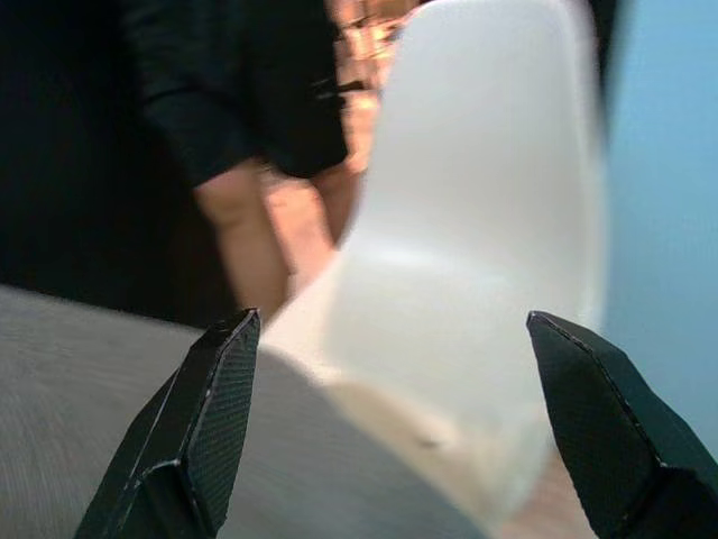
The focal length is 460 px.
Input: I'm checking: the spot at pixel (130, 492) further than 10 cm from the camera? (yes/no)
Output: no
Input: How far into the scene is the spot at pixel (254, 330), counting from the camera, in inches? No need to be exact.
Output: 6 in
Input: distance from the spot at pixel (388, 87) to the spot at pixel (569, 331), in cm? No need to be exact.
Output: 55 cm
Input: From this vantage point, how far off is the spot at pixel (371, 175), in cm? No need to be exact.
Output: 66 cm
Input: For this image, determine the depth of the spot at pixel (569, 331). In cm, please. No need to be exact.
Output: 10 cm
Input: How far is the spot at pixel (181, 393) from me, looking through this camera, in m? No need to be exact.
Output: 0.08 m
